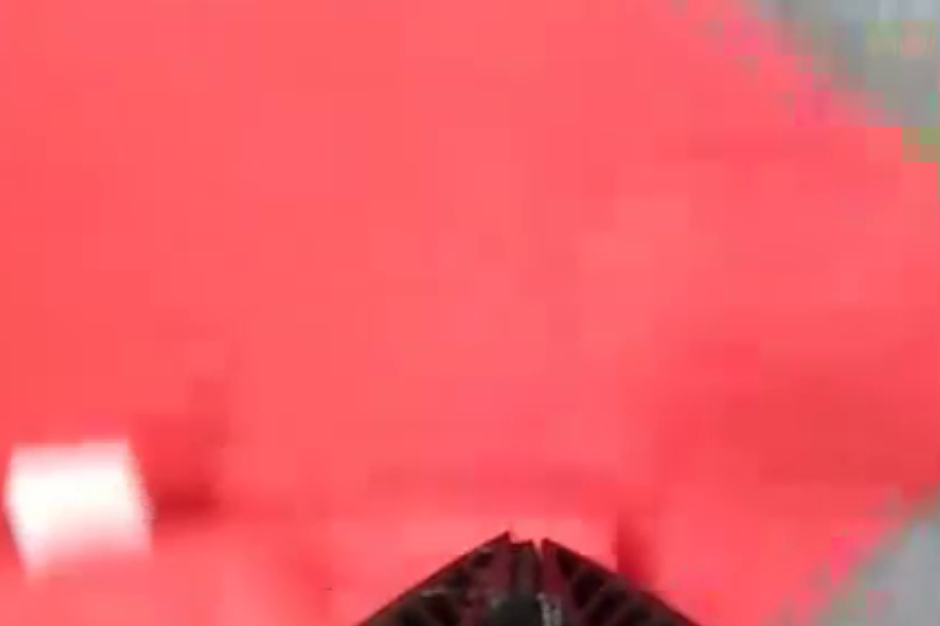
Looking at this photo, what's the depth of the white tag (mm)?
Answer:
170
Quick check: width of the white tag (mm)?
Answer:
23
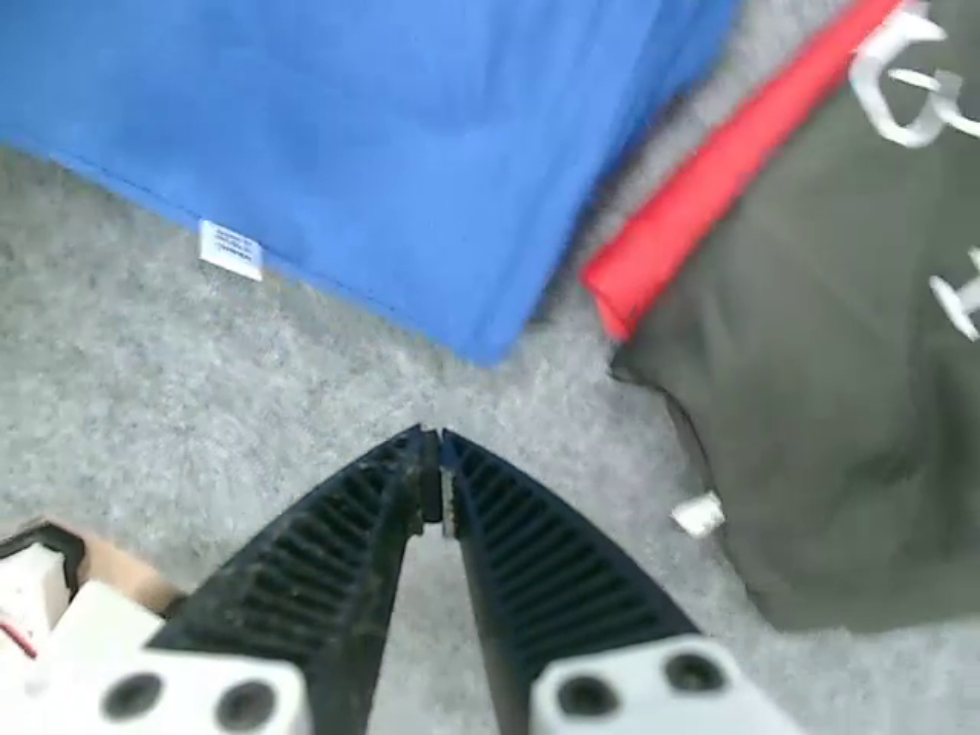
Looking at this photo, what's the depth of the blue shirt at (383, 137) (mm)?
Answer:
194
Quick check: width of the white label (mm)?
Answer:
11
